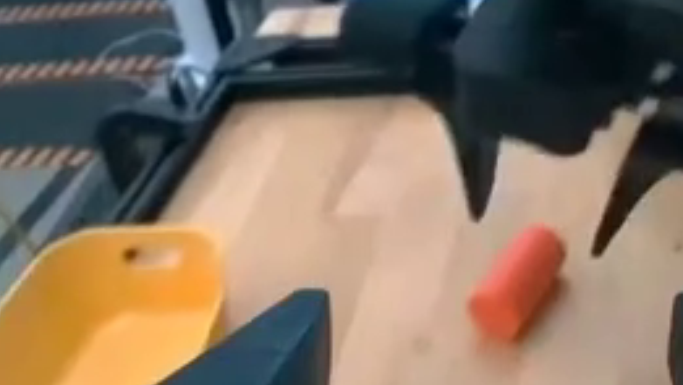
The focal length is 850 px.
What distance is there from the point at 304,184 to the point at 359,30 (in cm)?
24.7

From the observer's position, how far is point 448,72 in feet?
1.133

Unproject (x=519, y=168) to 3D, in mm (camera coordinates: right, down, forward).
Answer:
(118, -15, 549)

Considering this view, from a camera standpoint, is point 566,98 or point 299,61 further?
point 299,61

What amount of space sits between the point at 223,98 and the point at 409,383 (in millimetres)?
340

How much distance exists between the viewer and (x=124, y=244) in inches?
18.77

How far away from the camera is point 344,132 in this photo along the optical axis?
2.072 feet

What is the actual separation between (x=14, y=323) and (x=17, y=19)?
3329 millimetres

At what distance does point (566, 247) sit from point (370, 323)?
121 mm

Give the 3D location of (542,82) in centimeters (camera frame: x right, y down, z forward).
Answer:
(6.4, -3.5, 26.4)

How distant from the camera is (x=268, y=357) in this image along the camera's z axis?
0.085 metres

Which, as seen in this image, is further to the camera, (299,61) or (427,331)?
(299,61)

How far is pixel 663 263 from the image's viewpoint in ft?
1.472

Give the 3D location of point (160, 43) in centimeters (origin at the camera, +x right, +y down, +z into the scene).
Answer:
(-61.5, -51.7, 301.2)

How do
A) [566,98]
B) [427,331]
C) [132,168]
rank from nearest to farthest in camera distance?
[566,98] → [427,331] → [132,168]

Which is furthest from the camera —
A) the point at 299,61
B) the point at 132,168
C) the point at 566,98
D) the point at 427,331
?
the point at 299,61

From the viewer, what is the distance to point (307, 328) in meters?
0.093

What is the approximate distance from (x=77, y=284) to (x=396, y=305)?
0.175 meters

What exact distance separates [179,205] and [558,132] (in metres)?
0.369

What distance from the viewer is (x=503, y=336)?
0.425 m

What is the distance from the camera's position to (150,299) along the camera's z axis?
1.601ft

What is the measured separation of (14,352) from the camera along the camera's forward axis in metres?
0.439
